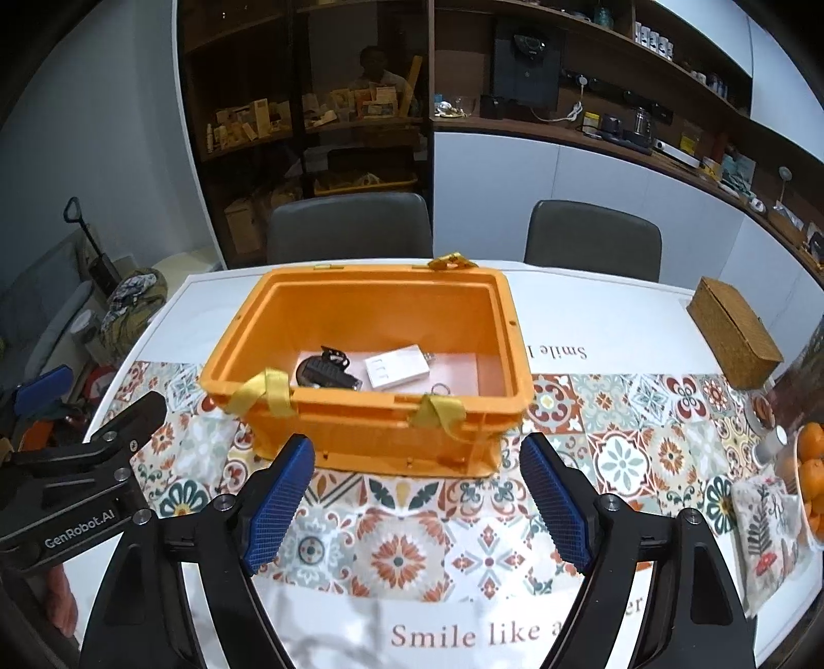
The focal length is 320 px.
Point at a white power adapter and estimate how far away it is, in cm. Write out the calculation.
Location: (397, 368)
Edge pixels: (368, 376), (426, 358)
Span in pixels = √((426 − 368)² + (376 − 358)²) = 61 px
Actual span ≈ 7.7 cm
Distance from the camera = focal length × actual span / span in pixels = 320 × 7.7 / 61 = 40.4 cm
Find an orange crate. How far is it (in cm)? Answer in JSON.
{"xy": [371, 371], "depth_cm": 39.8}
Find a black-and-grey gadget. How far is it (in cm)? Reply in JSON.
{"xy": [325, 372], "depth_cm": 36.0}
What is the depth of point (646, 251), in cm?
59.2
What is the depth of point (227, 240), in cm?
108.0
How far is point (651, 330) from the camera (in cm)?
49.7
